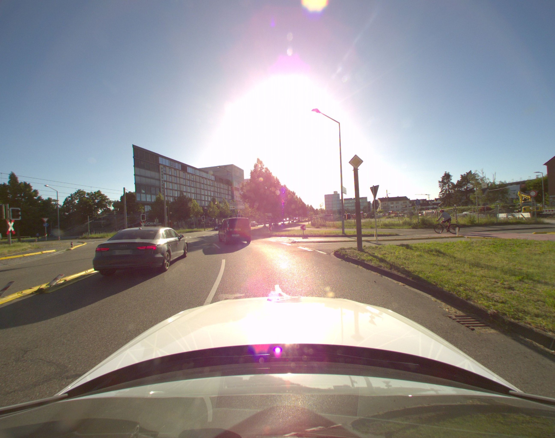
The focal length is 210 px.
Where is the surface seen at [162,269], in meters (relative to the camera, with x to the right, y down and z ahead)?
(-3.53, 1.53, 6.18)

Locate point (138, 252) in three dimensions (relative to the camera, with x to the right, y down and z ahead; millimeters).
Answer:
(-3734, 892, 5433)

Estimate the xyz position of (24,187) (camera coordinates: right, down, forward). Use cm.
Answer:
(-4797, -557, 3879)

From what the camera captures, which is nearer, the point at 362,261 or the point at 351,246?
the point at 362,261

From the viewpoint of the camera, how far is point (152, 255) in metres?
5.72

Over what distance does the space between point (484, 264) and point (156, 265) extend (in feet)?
28.3

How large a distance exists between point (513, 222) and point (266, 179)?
112 feet

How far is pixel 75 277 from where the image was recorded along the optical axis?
6.10 meters

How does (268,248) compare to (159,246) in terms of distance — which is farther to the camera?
(268,248)

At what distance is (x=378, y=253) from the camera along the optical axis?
7.68 m

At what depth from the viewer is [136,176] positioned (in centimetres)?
7052

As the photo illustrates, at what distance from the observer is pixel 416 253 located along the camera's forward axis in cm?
695

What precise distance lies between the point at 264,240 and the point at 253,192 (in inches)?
1037

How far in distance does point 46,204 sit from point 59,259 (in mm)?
48138

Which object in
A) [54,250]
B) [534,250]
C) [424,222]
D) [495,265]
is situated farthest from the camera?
[424,222]

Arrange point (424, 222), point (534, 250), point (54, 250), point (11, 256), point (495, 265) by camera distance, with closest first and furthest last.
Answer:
point (495, 265), point (534, 250), point (11, 256), point (54, 250), point (424, 222)

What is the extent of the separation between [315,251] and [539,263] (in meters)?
6.60

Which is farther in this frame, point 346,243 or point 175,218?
point 175,218

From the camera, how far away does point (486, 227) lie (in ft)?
55.4

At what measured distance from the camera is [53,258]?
1021 cm

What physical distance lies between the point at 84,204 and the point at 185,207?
42.4 metres

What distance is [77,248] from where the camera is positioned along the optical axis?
14795 millimetres

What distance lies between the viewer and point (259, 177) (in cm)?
4283
